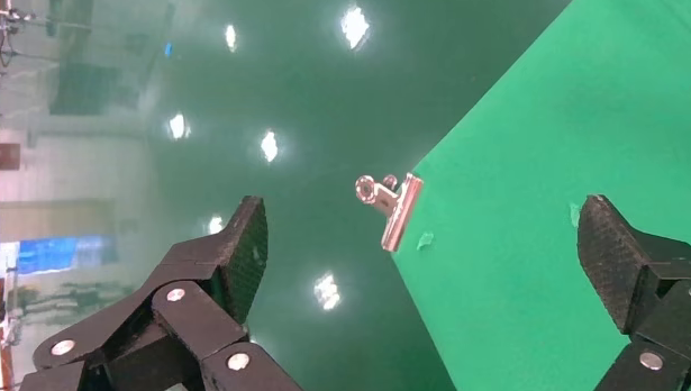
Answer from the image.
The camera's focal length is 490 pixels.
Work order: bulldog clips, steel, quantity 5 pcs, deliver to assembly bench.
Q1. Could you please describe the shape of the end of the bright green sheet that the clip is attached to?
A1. A pointed corner

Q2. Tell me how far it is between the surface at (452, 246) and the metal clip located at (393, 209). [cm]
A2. They're about 7.3 centimetres apart.

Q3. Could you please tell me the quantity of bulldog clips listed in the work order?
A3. 5 pcs

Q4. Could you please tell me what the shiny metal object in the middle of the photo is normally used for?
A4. It is normally used to hold sheets of paper or fabric together or in place.

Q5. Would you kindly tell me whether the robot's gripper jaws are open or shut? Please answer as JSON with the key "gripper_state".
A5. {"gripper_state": "open"}

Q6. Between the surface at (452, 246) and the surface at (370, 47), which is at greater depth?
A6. Probably the surface at (370, 47).

